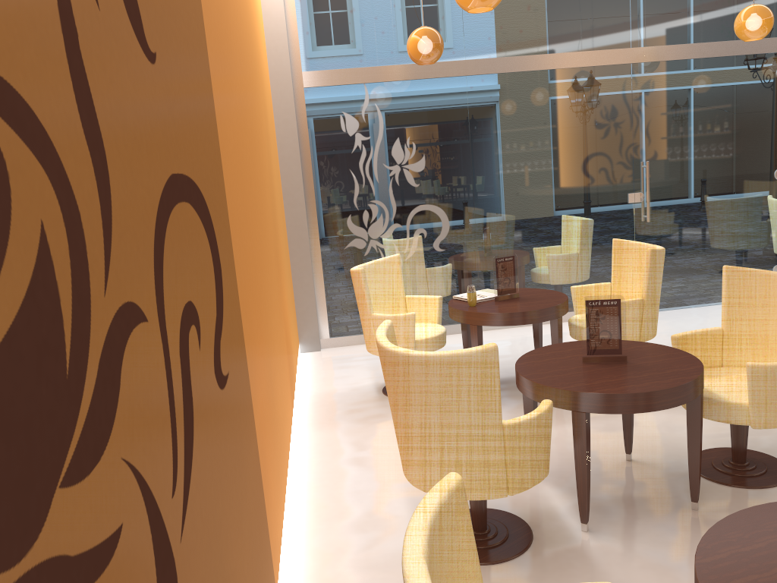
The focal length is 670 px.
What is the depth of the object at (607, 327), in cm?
327.3
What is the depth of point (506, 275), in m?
4.919
